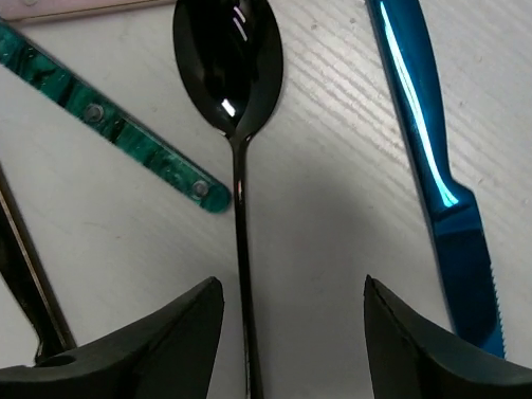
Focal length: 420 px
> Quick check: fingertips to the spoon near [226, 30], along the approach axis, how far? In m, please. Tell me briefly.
0.058 metres forward.
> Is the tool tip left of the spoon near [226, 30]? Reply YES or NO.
NO
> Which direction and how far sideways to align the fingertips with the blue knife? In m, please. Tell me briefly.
Estimate: 0.038 metres to the right.
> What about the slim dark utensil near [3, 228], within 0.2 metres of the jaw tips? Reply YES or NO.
YES
